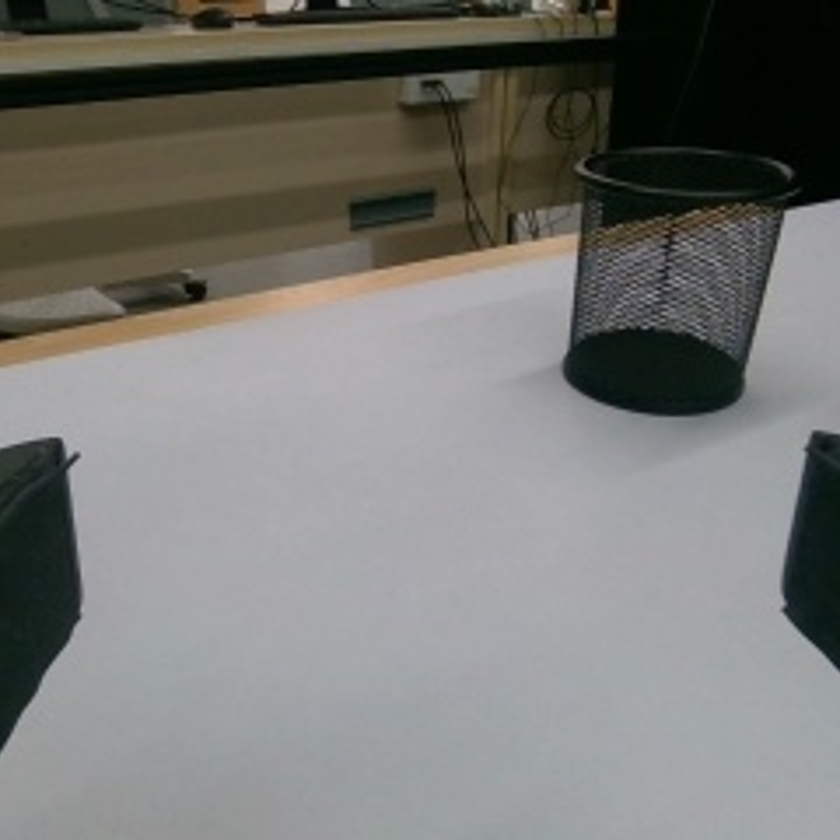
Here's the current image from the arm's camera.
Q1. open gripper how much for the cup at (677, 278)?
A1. It's about 0.077 m across.

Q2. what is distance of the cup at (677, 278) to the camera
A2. Roughly 0.308 m from the viewpoint.

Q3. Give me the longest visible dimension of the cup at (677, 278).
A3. My estimate is 0.126 m.

